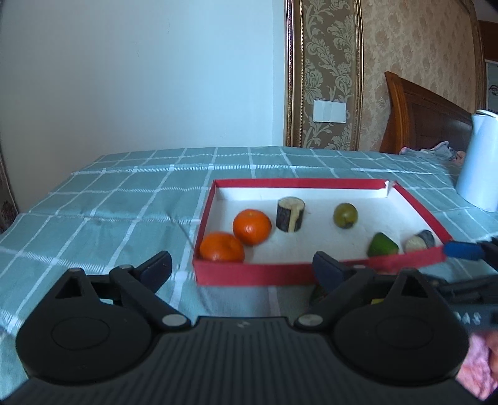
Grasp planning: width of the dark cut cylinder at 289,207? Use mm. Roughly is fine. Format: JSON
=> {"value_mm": 32}
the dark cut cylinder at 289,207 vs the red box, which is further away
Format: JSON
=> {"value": "red box"}
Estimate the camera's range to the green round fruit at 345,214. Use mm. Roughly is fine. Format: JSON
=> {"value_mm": 276}
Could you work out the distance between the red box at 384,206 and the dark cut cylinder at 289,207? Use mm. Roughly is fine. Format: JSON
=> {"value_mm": 194}
